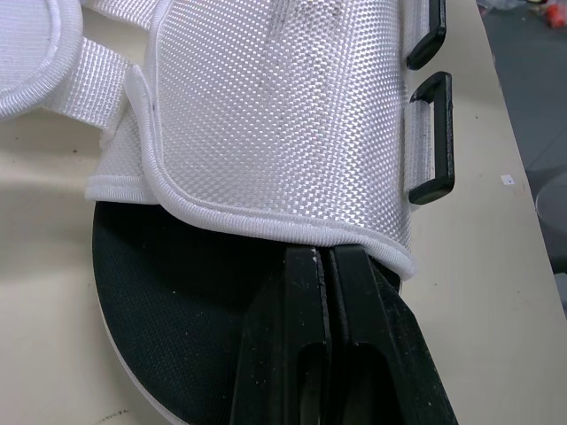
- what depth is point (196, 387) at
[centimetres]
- 9 centimetres
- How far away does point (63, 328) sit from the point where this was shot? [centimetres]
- 11 centimetres
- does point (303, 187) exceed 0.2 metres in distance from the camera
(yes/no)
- No
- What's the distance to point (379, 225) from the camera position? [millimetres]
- 88 millimetres
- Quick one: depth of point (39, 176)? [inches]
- 6 inches
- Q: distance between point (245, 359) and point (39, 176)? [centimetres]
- 13 centimetres
